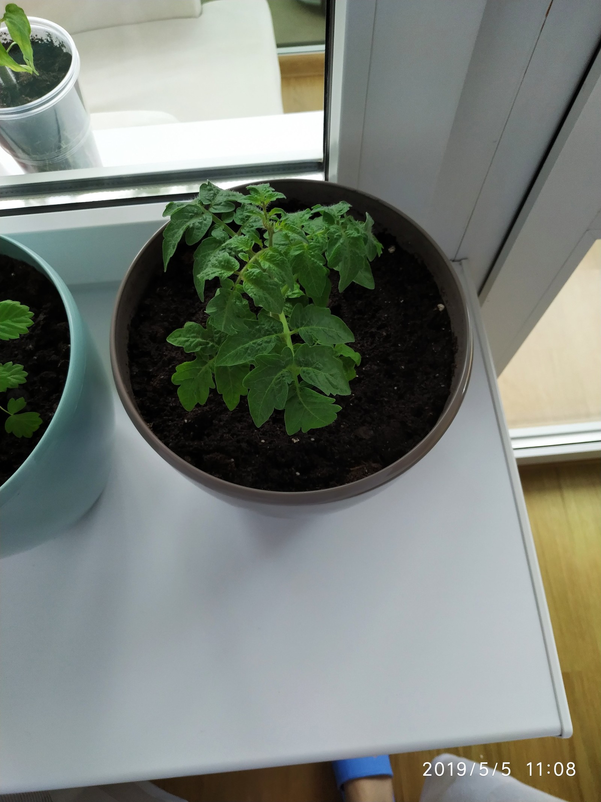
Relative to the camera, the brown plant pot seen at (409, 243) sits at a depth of 20 inches.
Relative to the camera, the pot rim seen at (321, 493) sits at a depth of 16 inches.
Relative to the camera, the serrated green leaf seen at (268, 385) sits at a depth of 15 inches.
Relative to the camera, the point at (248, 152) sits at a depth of 23 inches.
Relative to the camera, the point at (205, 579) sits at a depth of 20 inches.
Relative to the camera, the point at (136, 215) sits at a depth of 22 inches.
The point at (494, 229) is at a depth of 23 inches.
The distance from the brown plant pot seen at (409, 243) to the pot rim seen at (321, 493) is 8 inches.
